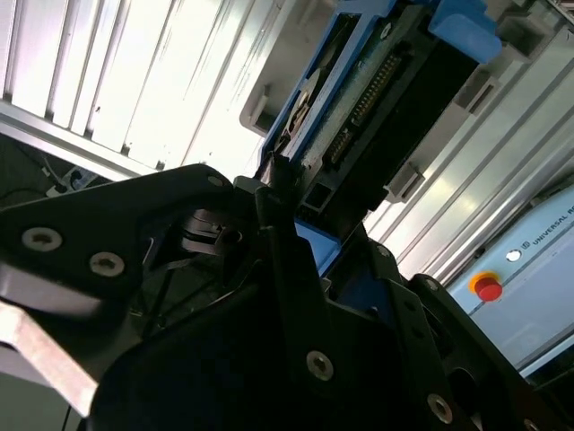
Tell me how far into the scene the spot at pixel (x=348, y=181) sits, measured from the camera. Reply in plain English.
Somewhere near 4.6 in.

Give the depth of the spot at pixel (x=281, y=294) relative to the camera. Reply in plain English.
Somewhere near 3.0 in.

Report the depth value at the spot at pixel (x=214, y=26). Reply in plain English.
I'd say 12.9 in.

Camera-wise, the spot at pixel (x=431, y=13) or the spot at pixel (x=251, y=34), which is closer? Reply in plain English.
Pretty sure it's the spot at pixel (x=431, y=13).

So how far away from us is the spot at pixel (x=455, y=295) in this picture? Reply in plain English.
Estimated at 18.1 in.

